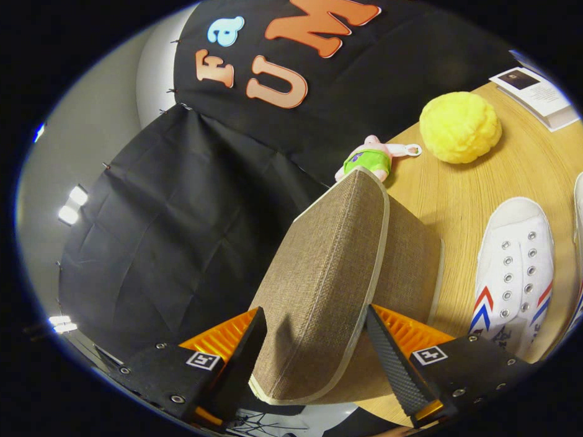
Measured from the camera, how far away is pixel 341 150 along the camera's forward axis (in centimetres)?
92.0

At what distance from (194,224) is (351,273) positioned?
1.011 metres

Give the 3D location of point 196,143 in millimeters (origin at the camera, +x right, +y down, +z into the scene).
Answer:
(-610, -542, 1112)

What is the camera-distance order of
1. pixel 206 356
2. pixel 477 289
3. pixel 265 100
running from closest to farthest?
pixel 206 356 → pixel 477 289 → pixel 265 100

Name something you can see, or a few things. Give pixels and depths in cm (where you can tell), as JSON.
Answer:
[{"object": "storage box lid", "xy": [321, 286]}, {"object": "wooden table", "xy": [458, 200], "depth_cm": 23.9}, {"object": "white booklet", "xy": [538, 95]}, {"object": "fluffy yellow ball", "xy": [459, 128], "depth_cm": 19.3}]

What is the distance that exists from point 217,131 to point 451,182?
1.312 m

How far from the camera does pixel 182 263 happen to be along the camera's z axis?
0.918 metres

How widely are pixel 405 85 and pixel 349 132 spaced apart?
37.1 cm

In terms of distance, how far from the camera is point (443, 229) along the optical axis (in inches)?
9.58

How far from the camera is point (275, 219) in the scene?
3.560 feet

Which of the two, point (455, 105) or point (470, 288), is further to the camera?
point (455, 105)

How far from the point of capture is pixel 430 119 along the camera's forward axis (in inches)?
9.81

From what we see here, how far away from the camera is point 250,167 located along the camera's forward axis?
1137 millimetres

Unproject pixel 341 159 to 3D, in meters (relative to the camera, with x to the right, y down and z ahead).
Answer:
(0.246, -0.346, 0.973)

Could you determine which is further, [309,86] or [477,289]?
[309,86]

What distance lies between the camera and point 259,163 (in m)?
1.133

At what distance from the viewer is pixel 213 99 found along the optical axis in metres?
1.002

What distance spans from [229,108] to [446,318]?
1.367 metres
